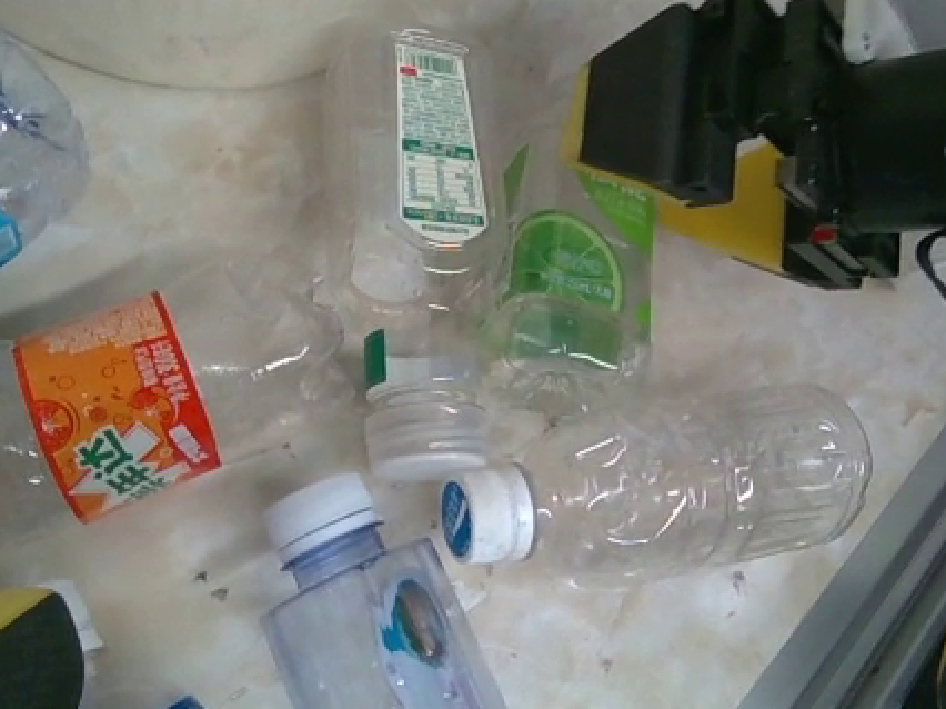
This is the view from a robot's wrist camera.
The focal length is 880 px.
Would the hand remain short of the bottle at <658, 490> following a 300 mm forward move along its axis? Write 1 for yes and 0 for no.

0

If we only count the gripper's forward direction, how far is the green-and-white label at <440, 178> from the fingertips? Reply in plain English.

Counting only the direction the gripper points, the green-and-white label at <440, 178> is ahead of the jaw tips by 8.7 in.

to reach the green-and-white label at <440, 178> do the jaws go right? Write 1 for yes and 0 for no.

0

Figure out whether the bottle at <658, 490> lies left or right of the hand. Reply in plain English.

Measured against the claw, the bottle at <658, 490> lies right.

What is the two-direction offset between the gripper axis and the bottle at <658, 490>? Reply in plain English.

To line the gripper up with the bottle at <658, 490> in its own frame, it should move 1.9 in right and 4.1 in down.

